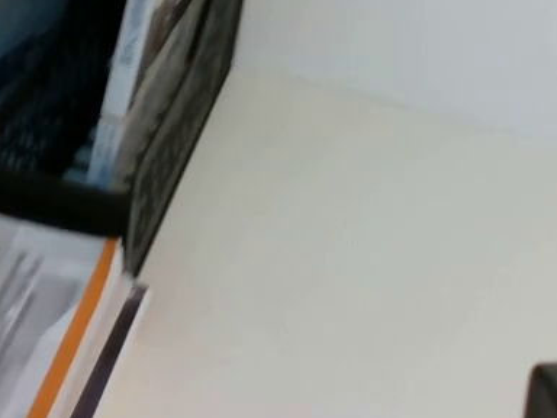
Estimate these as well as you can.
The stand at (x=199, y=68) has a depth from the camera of 52.8 cm.
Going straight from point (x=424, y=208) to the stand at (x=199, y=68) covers 18.5 cm.
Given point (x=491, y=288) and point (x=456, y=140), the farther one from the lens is point (x=456, y=140).
